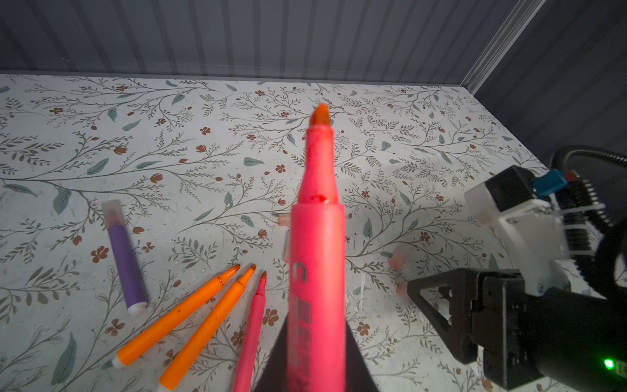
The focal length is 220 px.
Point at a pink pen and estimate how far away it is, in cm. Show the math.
Location: (318, 184)
Edge pixels: (290, 247), (344, 248)
Size in pixels = sqrt((344 - 290)^2 + (248 - 247)^2) = 54 px
Real size ≈ 1.3 cm
Depth = focal length * real size / size in pixels = 220 * 1.3 / 54 = 5.3 cm
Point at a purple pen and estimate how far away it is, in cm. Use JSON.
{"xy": [136, 298], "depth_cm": 21.3}
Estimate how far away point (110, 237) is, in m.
0.240
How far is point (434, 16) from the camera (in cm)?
51.9
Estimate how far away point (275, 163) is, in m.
0.357
